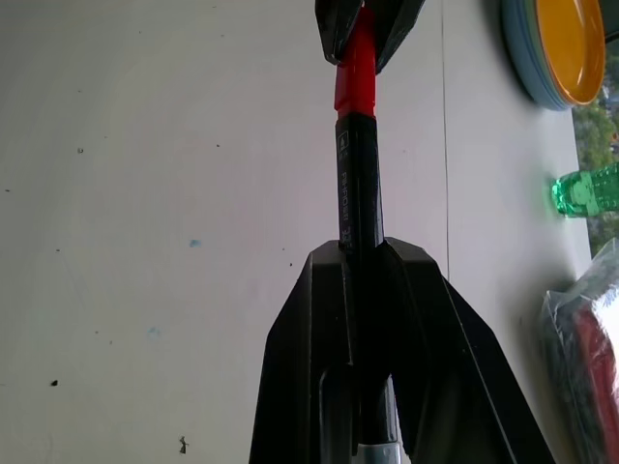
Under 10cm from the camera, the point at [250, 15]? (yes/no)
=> no
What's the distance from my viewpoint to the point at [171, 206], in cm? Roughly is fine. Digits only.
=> 16
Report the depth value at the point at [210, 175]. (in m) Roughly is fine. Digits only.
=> 0.18
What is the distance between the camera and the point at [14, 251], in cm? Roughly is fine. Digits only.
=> 13
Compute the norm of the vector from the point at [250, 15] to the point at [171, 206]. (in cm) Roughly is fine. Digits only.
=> 12
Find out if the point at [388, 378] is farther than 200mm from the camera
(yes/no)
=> no
